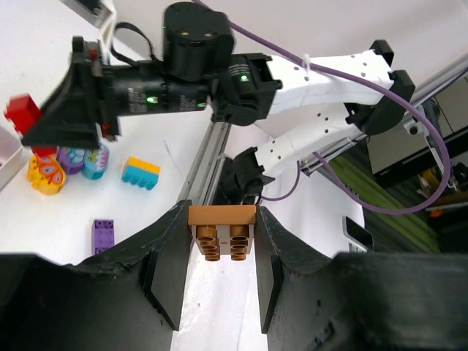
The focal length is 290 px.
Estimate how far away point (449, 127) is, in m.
2.99
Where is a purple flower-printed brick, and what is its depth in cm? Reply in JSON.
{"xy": [70, 159], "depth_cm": 48.3}
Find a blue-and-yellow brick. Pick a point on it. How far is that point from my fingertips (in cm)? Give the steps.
Where the fingertips would meet: at (222, 210), depth ~ 14.9 cm
Blue-and-yellow brick: at (140, 173), depth ~ 55.1 cm
Forward = object depth - fingertip depth = 55.1 - 14.9 = 40.2 cm
Right of the fingertips ~ -17.3 cm
Down from the fingertips ~ -2.5 cm
Straight-line distance = sqrt(forward**2 + right**2 + down**2) = sqrt(40.2**2 + (-17.3)**2 + (-2.5)**2) = 43.8 cm
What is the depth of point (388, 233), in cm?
307.3
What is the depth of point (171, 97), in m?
0.33
